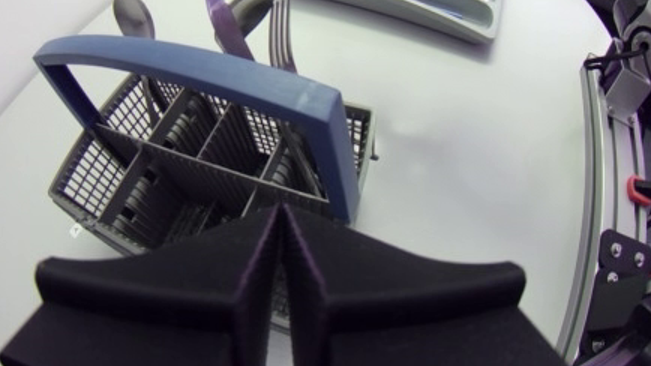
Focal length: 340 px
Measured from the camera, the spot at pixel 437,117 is 36.6 centimetres away.
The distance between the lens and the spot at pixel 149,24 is 23.7 centimetres.
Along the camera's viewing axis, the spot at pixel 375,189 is 33.1 centimetres out.
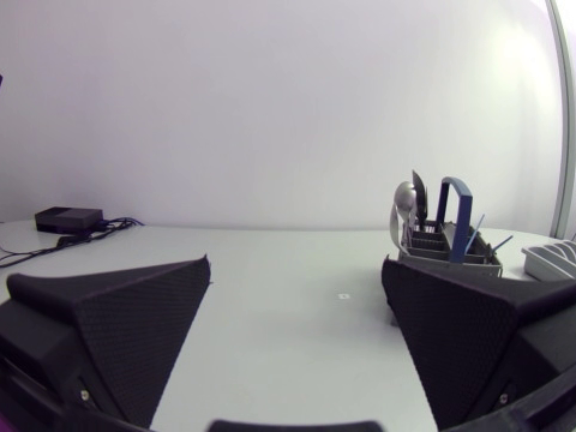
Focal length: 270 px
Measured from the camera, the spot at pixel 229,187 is 78.4 centimetres away.
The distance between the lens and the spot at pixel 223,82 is 70.3 centimetres.
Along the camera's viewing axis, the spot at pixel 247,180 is 78.3 centimetres out.
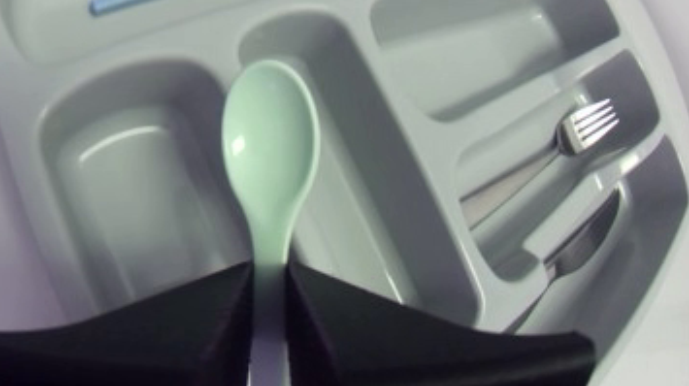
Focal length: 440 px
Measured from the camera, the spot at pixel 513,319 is 15.1 centimetres away.
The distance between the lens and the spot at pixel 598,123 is 27.5 centimetres.
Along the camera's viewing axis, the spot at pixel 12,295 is 11.6 centimetres out.
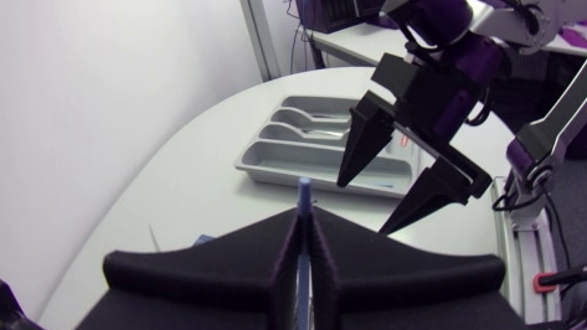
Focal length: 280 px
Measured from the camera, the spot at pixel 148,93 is 77.2 centimetres away.
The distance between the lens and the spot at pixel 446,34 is 17.3 centimetres.
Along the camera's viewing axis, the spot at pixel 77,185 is 57.4 centimetres out.
